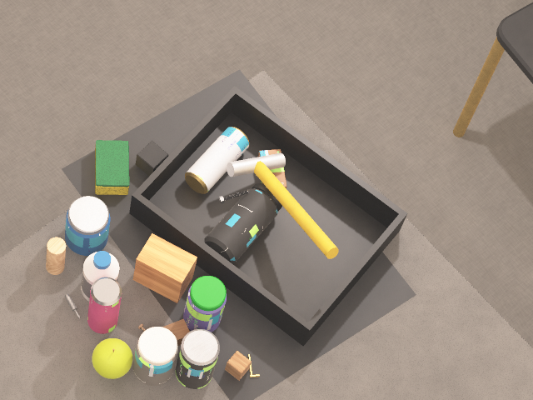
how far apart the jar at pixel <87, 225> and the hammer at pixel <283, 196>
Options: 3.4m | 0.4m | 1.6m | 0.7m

0.4m

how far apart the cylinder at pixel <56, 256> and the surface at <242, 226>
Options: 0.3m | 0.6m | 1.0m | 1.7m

0.3m

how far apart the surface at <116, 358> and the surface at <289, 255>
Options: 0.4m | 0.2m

0.4m

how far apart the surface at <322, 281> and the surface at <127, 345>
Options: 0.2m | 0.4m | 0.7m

0.4m

